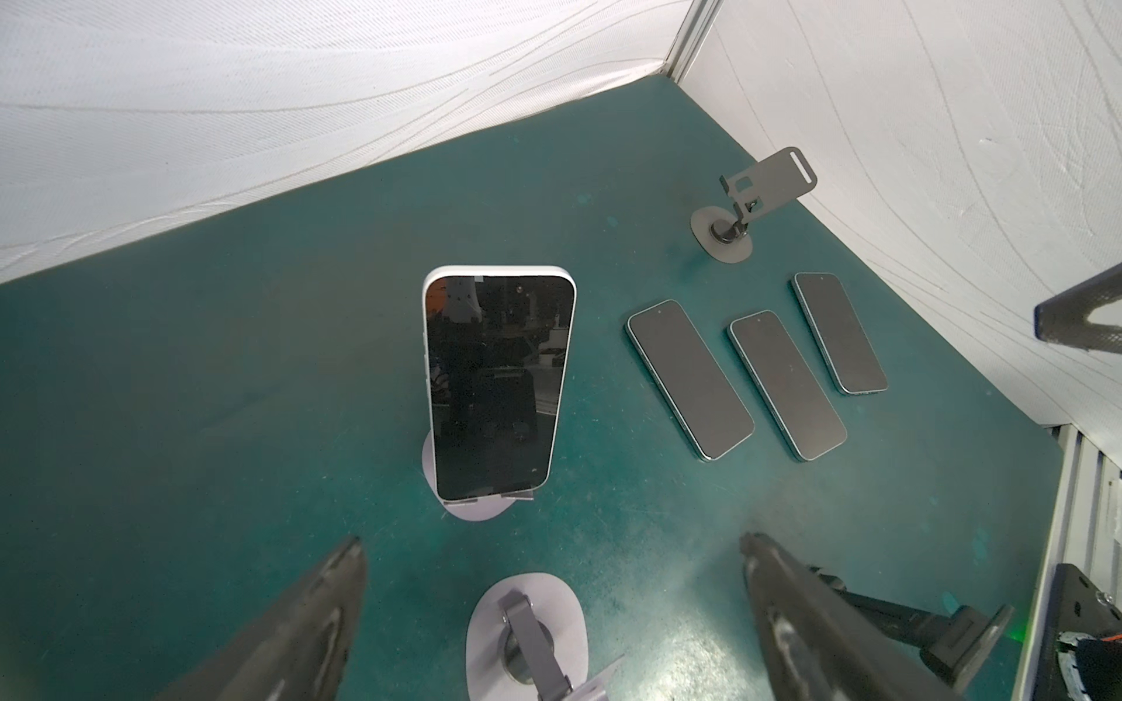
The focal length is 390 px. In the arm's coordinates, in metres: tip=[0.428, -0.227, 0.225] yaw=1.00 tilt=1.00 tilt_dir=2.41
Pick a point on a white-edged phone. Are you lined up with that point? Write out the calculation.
White-edged phone: pixel (498, 389)
Going straight down, the gripper lands at: (480, 569)
Offset right in the picture ≈ -0.008 m (as if seen from straight overhead; perspective puts the point's pixel right of the landing spot)
Offset up in the picture ≈ 0.076 m
Picture right, in the arm's axes = (cos(yaw), sin(yaw)) = (cos(1.00), sin(1.00)) = (0.540, 0.841)
Picture up, in the arm's axes = (-sin(yaw), cos(yaw)) = (-0.841, 0.540)
Move = offset right · picture right + offset up · picture up = -0.008 · (0.540, 0.841) + 0.076 · (-0.841, 0.540) = (-0.068, 0.034) m
New position = tip + move = (0.428, -0.227) + (-0.068, 0.034) = (0.360, -0.193) m
Distance to move = √((-0.068)² + 0.034²) = 0.076 m
Lined up (within 0.02 m)? 0.076 ≥ 0.02, so no
